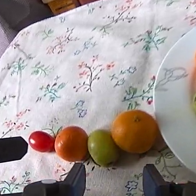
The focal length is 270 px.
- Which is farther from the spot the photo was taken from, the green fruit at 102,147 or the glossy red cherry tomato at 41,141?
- The glossy red cherry tomato is further away.
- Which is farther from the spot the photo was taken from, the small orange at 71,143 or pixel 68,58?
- Pixel 68,58 is further away.
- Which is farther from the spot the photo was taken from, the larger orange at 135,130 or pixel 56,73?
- Pixel 56,73 is further away.
